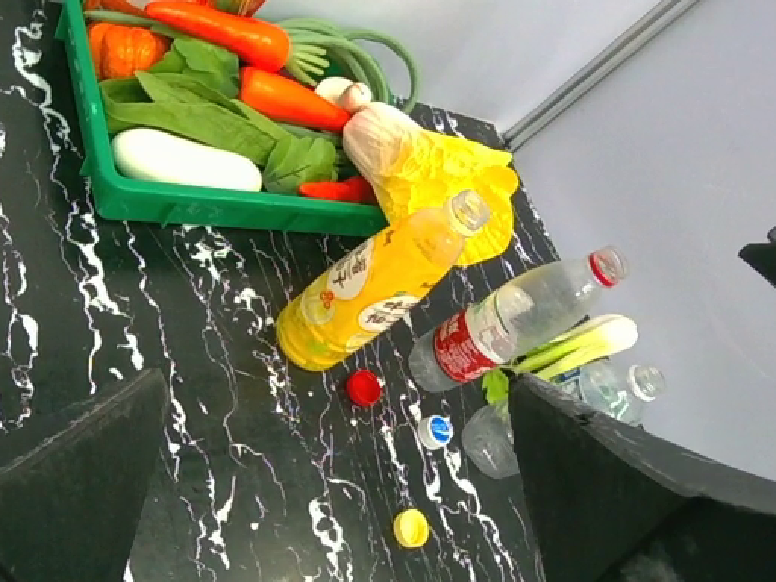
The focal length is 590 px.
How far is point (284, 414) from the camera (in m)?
0.493
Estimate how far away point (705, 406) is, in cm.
83.2
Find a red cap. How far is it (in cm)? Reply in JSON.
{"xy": [366, 388], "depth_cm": 54.5}
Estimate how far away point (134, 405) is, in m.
0.129
